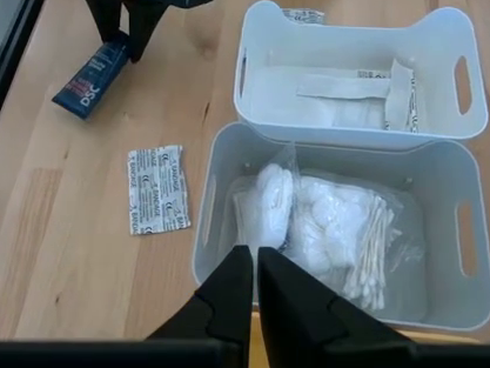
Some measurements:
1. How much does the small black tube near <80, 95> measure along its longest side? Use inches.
around 3.8 inches
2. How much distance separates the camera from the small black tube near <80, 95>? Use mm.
around 389 millimetres
